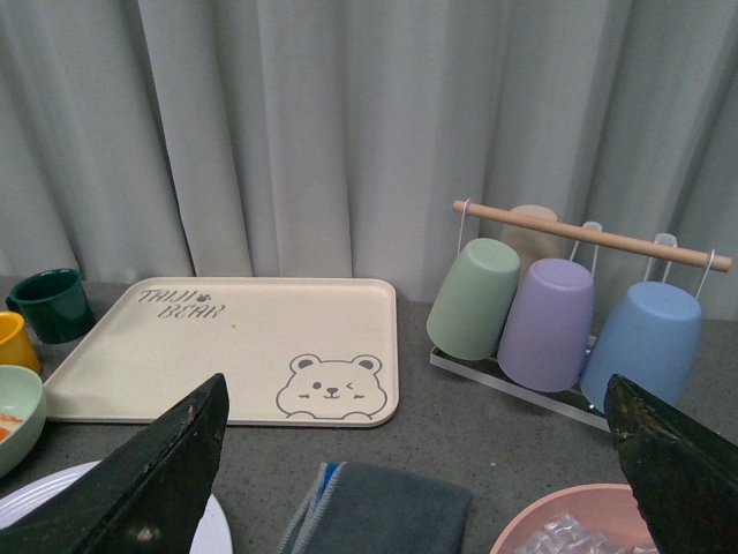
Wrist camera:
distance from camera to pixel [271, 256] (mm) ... 661
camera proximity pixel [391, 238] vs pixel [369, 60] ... pixel [369, 60]
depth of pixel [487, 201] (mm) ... 601
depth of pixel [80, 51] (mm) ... 508
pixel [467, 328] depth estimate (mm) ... 439
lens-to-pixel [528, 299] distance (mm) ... 396
